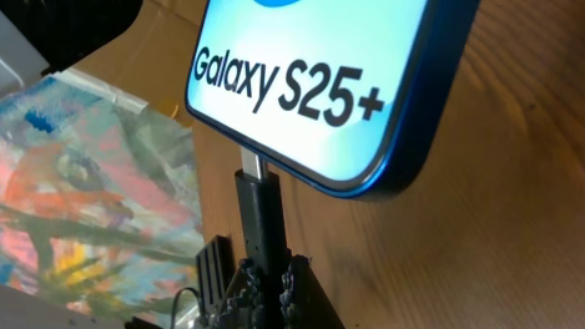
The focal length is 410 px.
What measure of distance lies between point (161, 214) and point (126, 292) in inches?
15.93

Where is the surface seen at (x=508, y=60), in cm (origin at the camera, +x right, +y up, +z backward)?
(19.3, 9.4, -37.4)

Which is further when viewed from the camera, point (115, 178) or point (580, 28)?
point (115, 178)

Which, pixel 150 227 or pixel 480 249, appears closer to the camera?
pixel 480 249

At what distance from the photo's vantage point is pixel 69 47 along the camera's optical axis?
0.179 meters

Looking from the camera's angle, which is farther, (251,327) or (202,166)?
(202,166)

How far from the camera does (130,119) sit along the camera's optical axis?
2.820 feet

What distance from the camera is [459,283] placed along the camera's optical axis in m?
0.339

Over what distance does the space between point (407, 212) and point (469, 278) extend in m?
0.084

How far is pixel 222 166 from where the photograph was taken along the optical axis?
707 mm

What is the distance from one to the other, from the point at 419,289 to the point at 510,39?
24.1 centimetres

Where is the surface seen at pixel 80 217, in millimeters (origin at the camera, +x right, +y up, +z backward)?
(-558, -139, -1027)

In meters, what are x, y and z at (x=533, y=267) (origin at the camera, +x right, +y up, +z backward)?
(0.172, -0.073, -0.305)

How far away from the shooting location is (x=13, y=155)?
0.846m

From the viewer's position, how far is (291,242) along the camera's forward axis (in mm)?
504

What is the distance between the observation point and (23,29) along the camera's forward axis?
0.167 meters

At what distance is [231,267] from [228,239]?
0.049 m

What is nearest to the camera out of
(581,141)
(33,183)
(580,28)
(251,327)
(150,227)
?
(251,327)

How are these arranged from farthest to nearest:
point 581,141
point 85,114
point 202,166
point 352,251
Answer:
point 85,114 > point 202,166 > point 352,251 > point 581,141

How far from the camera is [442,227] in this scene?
0.367 m

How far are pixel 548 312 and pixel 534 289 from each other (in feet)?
0.052

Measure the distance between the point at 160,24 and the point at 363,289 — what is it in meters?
0.587

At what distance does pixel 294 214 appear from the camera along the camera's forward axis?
0.518 metres
